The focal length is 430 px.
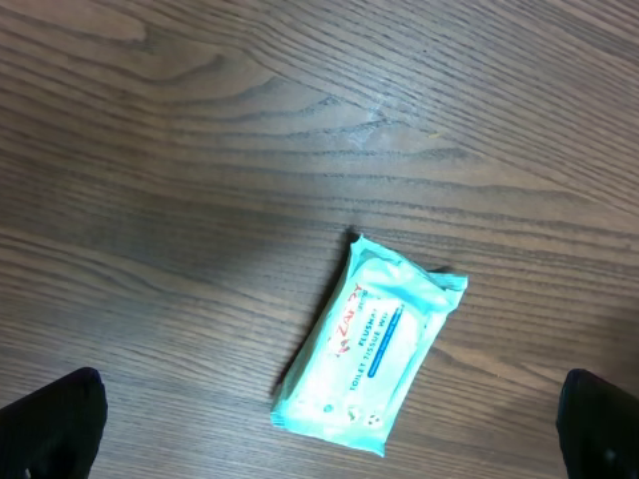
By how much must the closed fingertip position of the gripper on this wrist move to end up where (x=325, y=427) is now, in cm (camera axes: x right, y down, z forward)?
(0.3, 8.6, 17.8)

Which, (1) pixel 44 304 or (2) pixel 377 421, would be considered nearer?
(1) pixel 44 304

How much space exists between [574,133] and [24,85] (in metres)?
0.309

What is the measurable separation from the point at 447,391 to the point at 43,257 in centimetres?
26.9

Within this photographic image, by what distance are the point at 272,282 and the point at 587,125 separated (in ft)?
0.713

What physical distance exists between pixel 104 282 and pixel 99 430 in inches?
6.72

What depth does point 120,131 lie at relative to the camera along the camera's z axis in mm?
228

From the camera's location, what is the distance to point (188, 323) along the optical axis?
262 mm

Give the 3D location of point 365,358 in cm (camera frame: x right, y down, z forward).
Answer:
(2.8, 7.3, 26.5)

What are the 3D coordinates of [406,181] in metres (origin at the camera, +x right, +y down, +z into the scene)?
(0.052, -0.034, 0.257)

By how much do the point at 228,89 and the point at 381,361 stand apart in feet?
0.595

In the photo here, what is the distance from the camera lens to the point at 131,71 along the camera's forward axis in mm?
221

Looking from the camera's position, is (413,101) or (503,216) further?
(503,216)

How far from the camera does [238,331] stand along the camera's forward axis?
267 millimetres

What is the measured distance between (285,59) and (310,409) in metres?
0.205

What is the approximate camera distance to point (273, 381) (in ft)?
0.918

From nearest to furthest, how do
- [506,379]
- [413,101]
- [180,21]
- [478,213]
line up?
[180,21] < [413,101] < [478,213] < [506,379]

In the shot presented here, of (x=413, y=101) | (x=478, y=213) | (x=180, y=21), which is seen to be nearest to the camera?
(x=180, y=21)

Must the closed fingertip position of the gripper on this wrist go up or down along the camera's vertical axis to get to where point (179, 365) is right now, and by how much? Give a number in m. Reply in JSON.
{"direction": "down", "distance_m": 0.044}

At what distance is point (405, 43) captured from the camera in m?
0.236

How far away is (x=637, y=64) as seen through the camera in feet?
0.844

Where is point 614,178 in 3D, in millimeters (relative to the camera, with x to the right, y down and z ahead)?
(192, -39, 276)

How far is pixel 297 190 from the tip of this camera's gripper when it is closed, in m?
0.167

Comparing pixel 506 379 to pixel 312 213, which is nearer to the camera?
pixel 312 213

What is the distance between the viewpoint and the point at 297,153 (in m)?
0.244

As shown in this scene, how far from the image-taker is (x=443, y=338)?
0.290 meters

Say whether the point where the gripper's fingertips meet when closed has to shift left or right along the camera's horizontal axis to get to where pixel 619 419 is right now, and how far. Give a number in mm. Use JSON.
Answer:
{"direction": "right", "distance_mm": 50}
